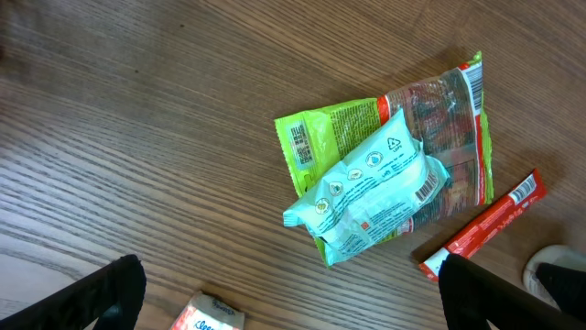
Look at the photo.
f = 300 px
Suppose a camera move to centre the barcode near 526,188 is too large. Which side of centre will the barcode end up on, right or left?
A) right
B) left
B
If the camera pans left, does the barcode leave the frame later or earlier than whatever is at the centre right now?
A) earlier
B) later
A
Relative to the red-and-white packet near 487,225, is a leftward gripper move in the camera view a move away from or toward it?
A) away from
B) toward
A
